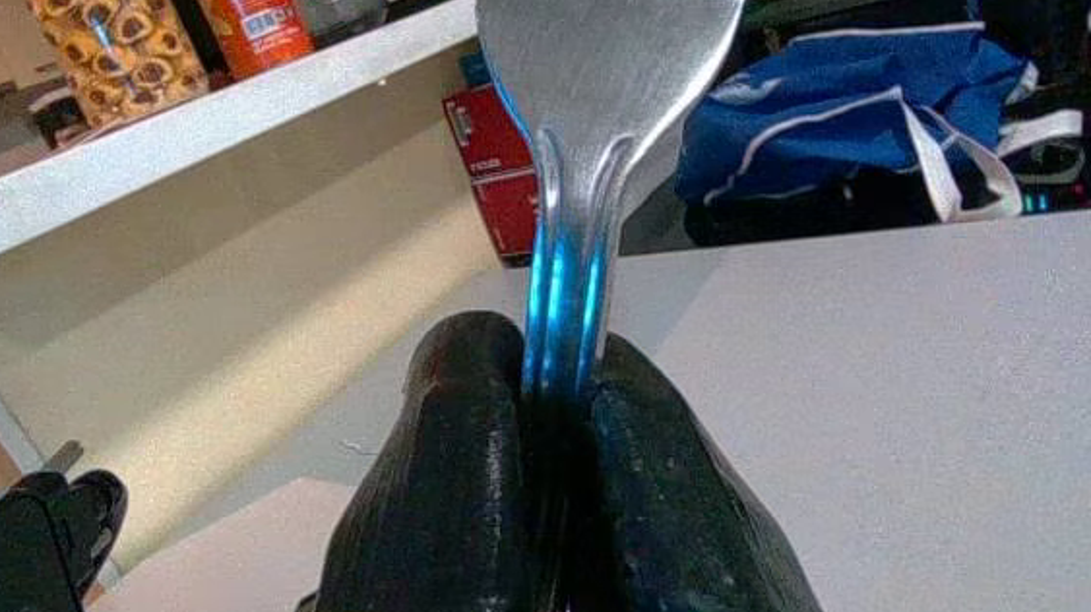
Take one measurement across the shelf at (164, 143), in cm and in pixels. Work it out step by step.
True size ≈ 3.4 cm
Edge pixels: (153, 116), (176, 171)
Size in the image = sqrt((176 - 153)^2 + (171 - 116)^2) = 60 px
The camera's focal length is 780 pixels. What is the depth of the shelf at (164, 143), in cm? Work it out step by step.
Depth = focal length * true size / size in the image = 780 * 3.4 / 60 = 44.2 cm
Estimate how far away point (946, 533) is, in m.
0.363
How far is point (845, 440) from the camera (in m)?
0.445
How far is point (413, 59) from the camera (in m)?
0.620
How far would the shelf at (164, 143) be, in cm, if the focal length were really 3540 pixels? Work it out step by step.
Depth = focal length * true size / size in the image = 3540 * 3.4 / 60 = 200.6 cm
